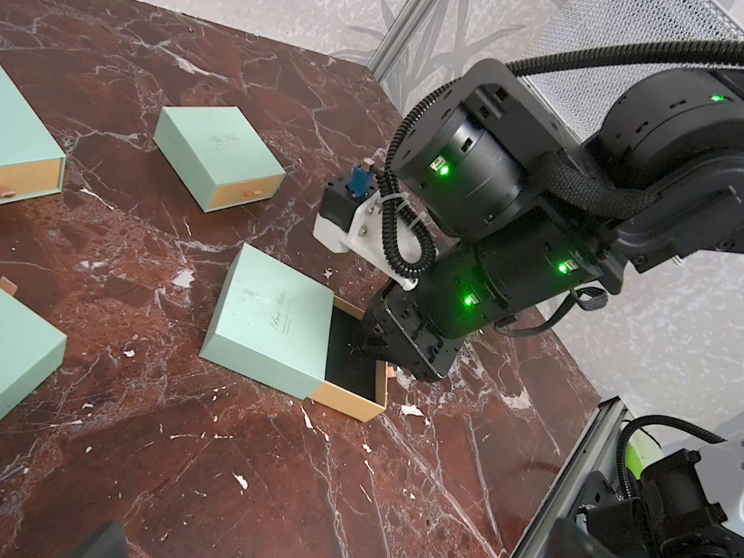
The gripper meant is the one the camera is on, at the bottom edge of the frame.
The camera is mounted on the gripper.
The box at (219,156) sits 37 centimetres from the gripper's fingertips.
